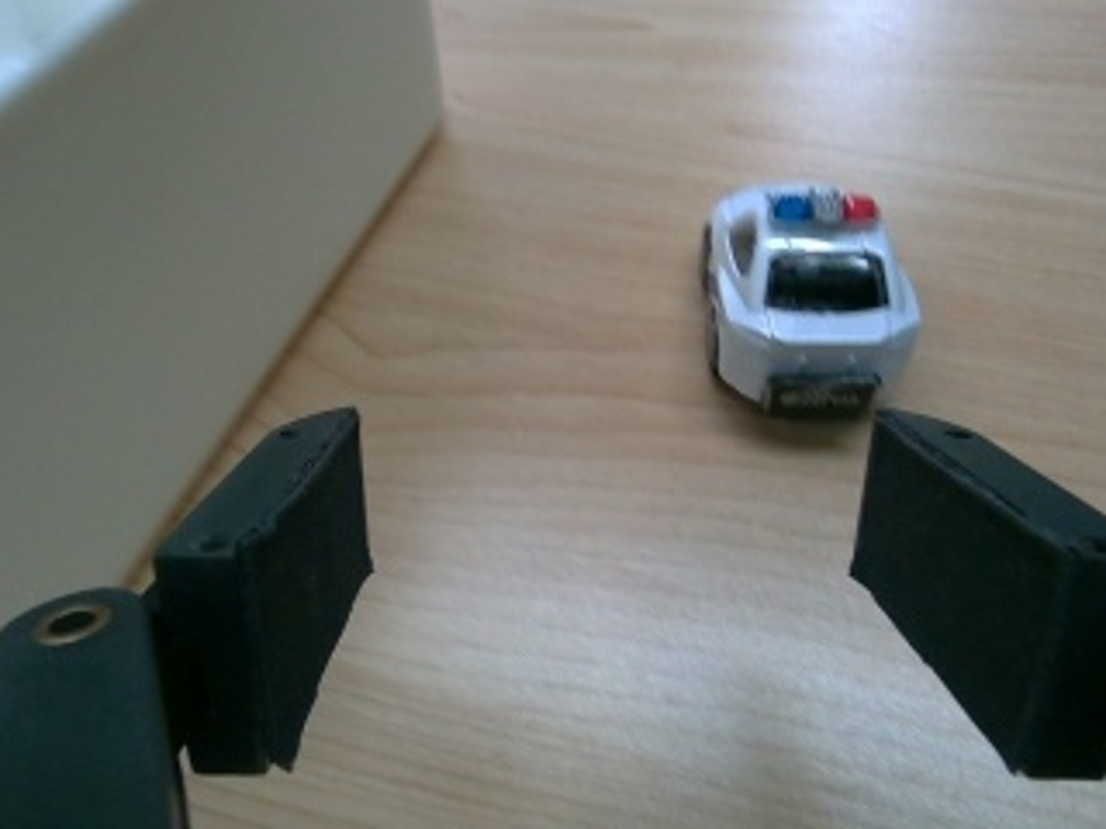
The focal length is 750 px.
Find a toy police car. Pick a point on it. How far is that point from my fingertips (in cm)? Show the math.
Where the fingertips would meet: at (607, 457), depth ≈ 11.2 cm
Toy police car: at (810, 295), depth ≈ 15.0 cm
Forward = object depth - fingertip depth = 15.0 - 11.2 = 3.8 cm
Right of the fingertips ≈ 4.4 cm
Down from the fingertips ≈ -3.0 cm
Distance = sqrt(forward^2 + right^2 + down^2) = sqrt(3.8^2 + 4.4^2 + (-3.0)^2) = 6.5 cm
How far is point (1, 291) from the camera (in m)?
0.099
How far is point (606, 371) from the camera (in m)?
0.179
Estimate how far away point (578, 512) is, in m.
0.159
